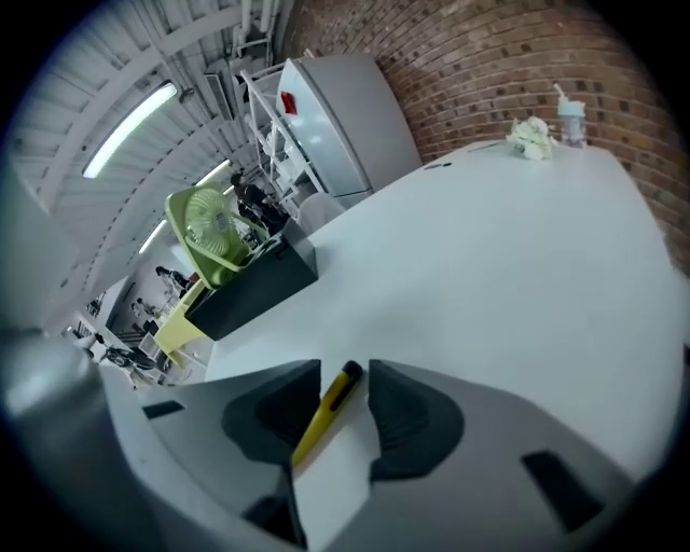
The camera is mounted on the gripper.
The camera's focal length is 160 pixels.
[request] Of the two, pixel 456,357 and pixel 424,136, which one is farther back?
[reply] pixel 424,136
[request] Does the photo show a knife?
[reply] yes
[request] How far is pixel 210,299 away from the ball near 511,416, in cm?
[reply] I'd need a view that shows the ball, and this one doesn't.
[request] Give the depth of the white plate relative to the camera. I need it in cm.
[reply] I'd need a view that shows the white plate, and this one doesn't.
